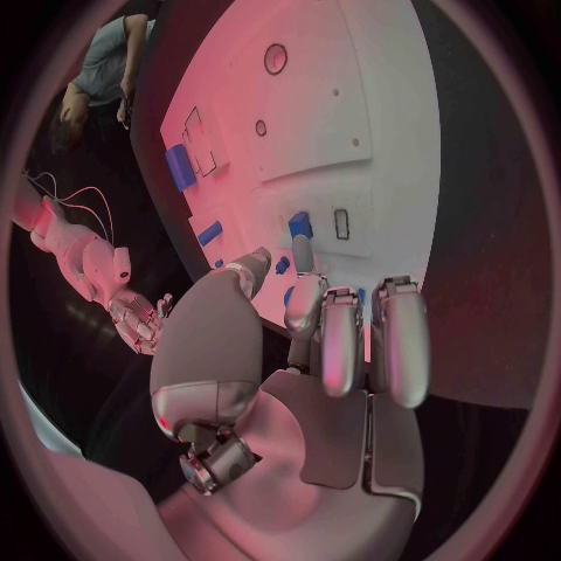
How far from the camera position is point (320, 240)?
0.510 feet

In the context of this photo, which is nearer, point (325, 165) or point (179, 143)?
point (325, 165)

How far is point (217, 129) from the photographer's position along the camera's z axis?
0.478 feet

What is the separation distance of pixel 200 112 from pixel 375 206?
19.7 centimetres

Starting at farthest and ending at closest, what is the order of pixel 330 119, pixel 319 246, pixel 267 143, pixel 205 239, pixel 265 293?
pixel 265 293 > pixel 205 239 > pixel 319 246 > pixel 267 143 > pixel 330 119

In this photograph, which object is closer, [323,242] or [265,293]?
[323,242]

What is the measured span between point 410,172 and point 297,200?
100 millimetres

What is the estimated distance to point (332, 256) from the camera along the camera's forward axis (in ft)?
0.547

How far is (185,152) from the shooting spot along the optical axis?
0.612 ft

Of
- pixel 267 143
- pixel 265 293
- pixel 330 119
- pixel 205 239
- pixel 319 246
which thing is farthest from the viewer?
pixel 265 293

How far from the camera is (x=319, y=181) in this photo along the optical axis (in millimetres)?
127

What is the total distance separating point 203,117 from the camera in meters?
0.131

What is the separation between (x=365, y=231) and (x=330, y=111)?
0.081 m

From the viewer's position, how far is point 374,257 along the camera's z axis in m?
0.137

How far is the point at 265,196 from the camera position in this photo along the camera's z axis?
167 mm

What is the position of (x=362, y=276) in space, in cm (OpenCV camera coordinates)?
(8.3, -0.4, 15.6)

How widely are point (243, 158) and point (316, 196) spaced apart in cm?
9.1

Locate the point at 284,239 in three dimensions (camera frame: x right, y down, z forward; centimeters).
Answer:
(0.1, -3.9, 18.4)

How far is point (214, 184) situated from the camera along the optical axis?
0.204 m

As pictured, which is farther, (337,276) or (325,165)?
(337,276)

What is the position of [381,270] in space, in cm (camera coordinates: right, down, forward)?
(9.5, -0.8, 13.9)

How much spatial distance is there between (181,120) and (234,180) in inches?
5.04
